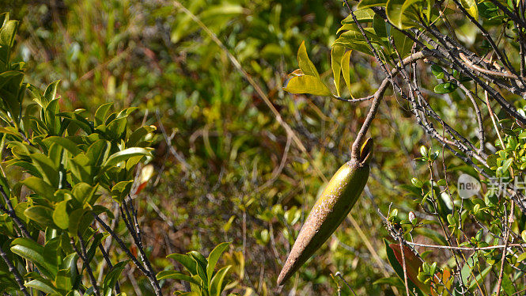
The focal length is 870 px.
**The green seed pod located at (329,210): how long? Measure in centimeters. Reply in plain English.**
I make the green seed pod located at (329,210) about 11.3 cm.

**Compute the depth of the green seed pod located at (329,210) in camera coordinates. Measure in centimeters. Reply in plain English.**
The green seed pod located at (329,210) sits about 57.1 cm away.

